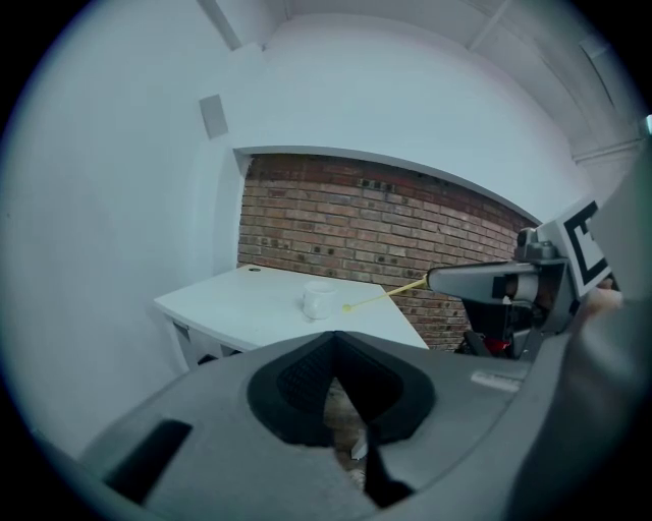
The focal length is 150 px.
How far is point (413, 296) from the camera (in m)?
0.841
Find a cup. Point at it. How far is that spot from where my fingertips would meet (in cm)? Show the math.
Where the fingertips would meet: pixel (339, 330), depth ≈ 11.0 cm
Cup: pixel (318, 293), depth ≈ 39.9 cm
Forward = object depth - fingertip depth = 39.9 - 11.0 = 28.9 cm
Right of the fingertips ≈ -3.5 cm
Down from the fingertips ≈ 3.5 cm
Distance = sqrt(forward^2 + right^2 + down^2) = sqrt(28.9^2 + (-3.5)^2 + 3.5^2) = 29.3 cm
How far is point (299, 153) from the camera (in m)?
0.703
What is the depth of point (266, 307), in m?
0.436
